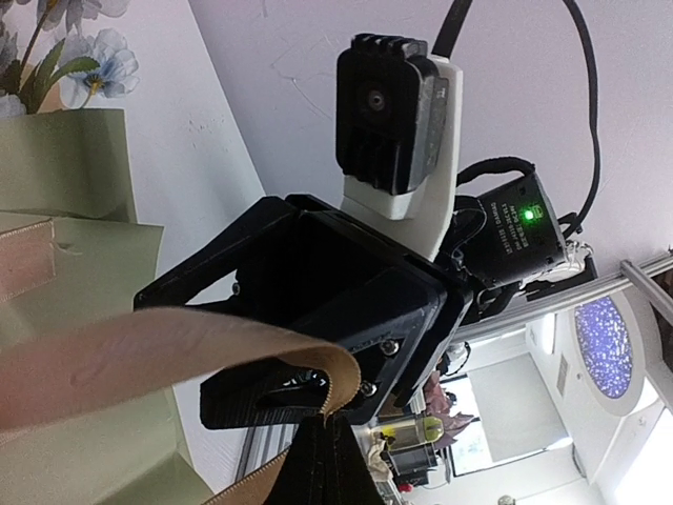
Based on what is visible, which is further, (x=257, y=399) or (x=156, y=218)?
(x=156, y=218)

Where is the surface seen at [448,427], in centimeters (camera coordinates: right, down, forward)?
(39.9, 59.9, 103.4)

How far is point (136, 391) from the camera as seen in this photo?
10.2 centimetres

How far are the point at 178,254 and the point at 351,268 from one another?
23.8 cm

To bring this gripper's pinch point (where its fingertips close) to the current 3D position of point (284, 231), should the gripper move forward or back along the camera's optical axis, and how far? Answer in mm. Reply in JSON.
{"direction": "forward", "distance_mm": 57}

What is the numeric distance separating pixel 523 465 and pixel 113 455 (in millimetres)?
5117

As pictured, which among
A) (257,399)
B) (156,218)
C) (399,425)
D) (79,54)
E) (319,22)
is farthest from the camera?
(399,425)

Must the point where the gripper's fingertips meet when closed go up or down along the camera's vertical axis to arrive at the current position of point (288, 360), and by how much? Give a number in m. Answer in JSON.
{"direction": "up", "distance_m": 0.020}

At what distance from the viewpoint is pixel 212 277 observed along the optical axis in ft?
0.418

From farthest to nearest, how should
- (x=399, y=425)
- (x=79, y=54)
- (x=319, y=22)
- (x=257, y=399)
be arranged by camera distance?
(x=399, y=425), (x=319, y=22), (x=79, y=54), (x=257, y=399)

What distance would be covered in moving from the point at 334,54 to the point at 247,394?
1.839 ft

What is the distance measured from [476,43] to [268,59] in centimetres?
34.6

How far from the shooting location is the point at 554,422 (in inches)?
146.59

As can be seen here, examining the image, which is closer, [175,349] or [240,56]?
[175,349]

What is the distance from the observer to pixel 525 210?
168 mm

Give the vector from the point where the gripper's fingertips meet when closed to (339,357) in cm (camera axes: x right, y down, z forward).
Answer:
(0.3, -1.9, 0.8)

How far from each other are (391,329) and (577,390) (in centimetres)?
453.0

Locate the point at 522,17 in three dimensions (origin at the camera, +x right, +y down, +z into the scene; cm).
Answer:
(32.5, -38.2, 45.3)

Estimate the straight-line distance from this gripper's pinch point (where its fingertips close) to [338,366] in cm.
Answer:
1.9

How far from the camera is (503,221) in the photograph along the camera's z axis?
0.176 metres

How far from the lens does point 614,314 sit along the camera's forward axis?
2426 mm

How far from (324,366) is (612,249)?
83.9 cm

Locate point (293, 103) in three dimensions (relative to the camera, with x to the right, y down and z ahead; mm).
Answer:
(-56, -238, 566)

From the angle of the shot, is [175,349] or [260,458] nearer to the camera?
[175,349]

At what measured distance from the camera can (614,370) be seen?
2.450 meters

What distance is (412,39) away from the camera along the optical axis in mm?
104

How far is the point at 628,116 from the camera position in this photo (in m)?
0.500
